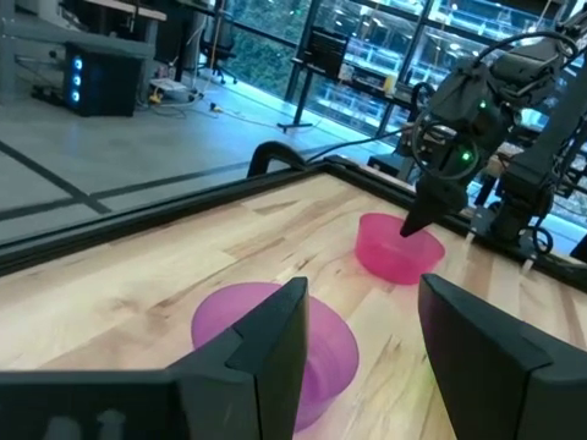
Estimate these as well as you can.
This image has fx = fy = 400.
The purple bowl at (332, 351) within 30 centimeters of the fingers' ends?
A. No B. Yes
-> B.
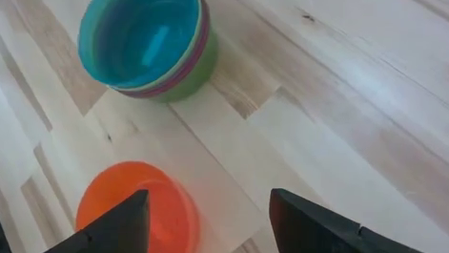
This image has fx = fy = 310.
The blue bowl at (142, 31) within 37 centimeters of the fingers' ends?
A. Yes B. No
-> A.
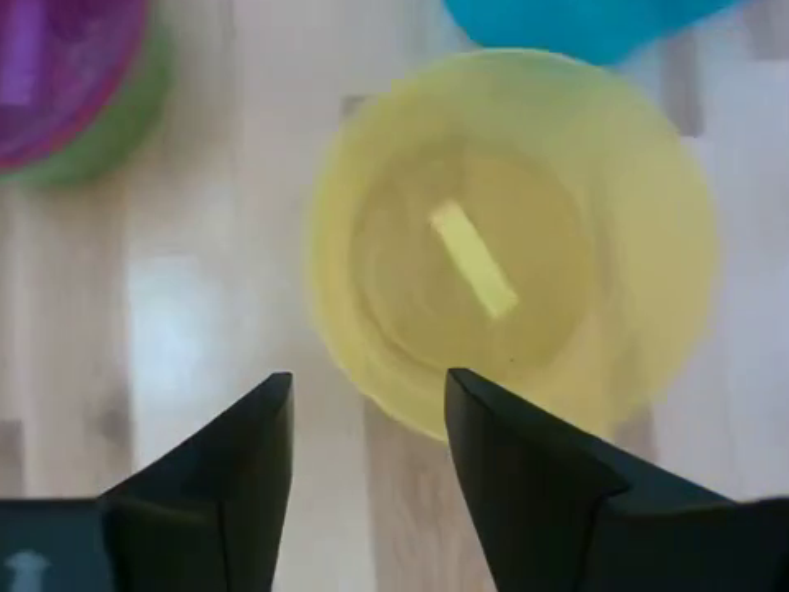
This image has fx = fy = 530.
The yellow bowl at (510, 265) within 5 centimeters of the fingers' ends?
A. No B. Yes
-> A.
